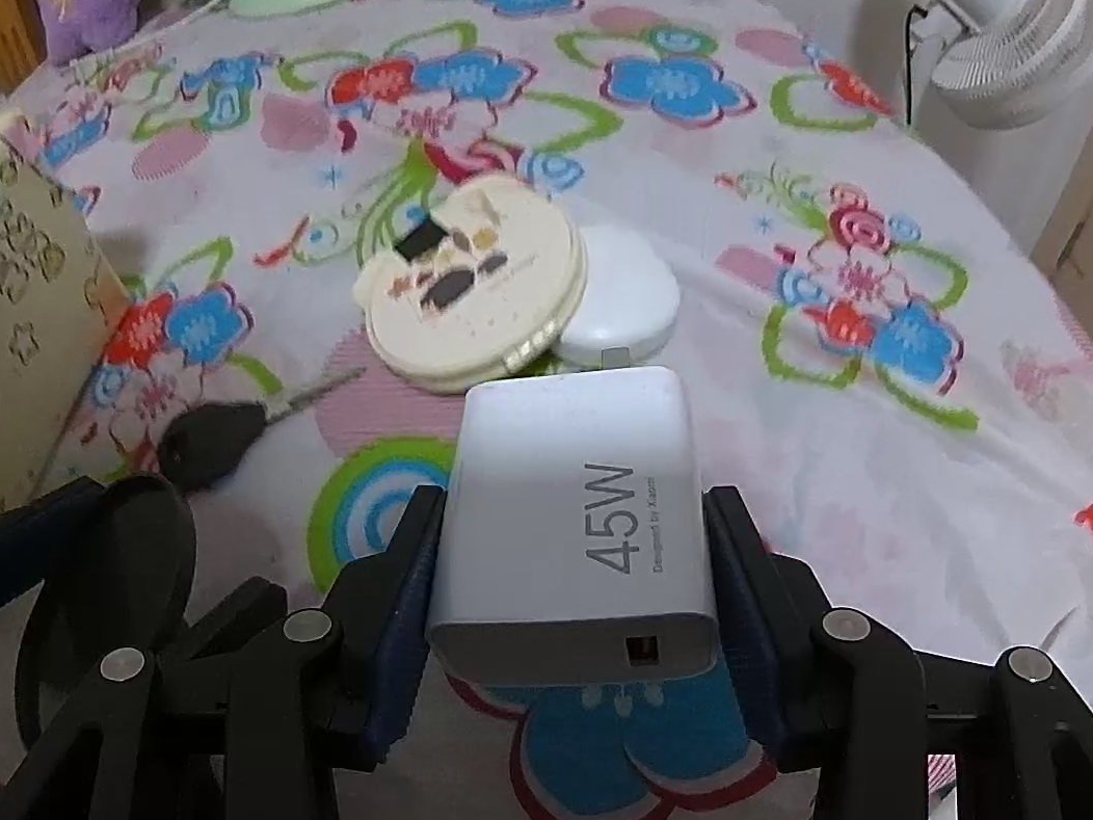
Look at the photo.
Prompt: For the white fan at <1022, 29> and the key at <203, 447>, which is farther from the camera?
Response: The white fan.

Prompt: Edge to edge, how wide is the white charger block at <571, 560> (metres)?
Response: 0.043 metres.

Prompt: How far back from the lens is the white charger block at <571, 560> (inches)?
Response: 3.7 inches.

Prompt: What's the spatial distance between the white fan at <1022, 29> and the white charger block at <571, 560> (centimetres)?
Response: 71.2 centimetres.

